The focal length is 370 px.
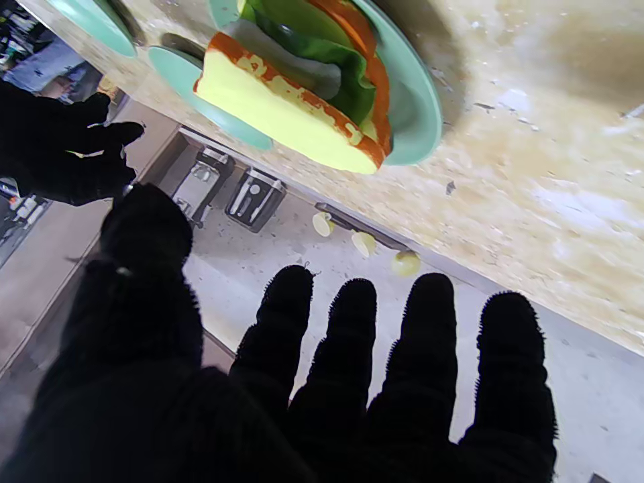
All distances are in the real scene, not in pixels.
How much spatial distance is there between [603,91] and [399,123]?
121mm

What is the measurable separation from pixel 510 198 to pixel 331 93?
160mm

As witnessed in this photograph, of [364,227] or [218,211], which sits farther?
[218,211]

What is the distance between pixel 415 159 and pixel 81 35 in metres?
0.65

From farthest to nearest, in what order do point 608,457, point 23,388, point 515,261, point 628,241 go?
1. point 23,388
2. point 608,457
3. point 515,261
4. point 628,241

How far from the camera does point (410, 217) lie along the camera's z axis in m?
0.47

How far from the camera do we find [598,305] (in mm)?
378

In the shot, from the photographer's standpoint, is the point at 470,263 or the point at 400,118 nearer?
the point at 400,118

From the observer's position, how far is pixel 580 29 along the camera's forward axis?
146 millimetres

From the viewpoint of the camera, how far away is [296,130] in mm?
233

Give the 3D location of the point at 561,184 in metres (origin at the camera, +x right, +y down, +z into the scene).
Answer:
(0.150, -0.035, 0.238)

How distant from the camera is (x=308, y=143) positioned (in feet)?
0.80

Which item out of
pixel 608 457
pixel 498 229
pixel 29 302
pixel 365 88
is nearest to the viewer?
pixel 365 88

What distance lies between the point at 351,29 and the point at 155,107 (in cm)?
76.2

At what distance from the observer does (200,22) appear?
0.32m

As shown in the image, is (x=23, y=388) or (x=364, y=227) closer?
(x=364, y=227)

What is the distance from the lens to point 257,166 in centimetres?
72.3

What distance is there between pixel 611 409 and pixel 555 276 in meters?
0.23

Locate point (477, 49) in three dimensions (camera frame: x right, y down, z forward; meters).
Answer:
(0.074, -0.092, 0.181)

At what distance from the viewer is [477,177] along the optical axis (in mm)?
290

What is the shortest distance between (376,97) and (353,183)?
24.7 centimetres

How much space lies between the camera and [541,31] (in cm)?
15.5

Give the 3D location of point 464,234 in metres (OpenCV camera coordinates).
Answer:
(0.157, -0.008, 0.415)
